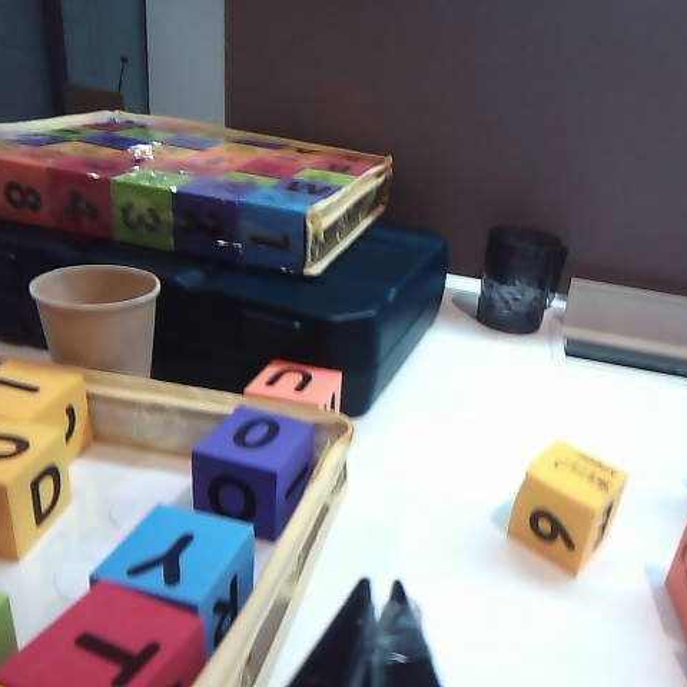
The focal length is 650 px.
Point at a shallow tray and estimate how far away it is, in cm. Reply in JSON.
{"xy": [294, 550], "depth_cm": 30.6}
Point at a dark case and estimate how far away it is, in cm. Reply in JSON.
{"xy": [308, 307], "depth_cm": 46.1}
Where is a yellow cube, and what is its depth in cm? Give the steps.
Pixel: (566, 504)
Edge pixels: (540, 554), (589, 456)
Span in the image = √((589 - 540)² + (554 - 456)²) = 110 px
Real span ≈ 6.7 cm
Distance from the camera = focal length × real span / span in the image = 650 × 6.7 / 110 = 39.6 cm
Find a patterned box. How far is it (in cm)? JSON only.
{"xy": [188, 178], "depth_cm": 53.1}
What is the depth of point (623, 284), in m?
0.754
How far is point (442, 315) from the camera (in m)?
0.715
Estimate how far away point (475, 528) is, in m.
0.408
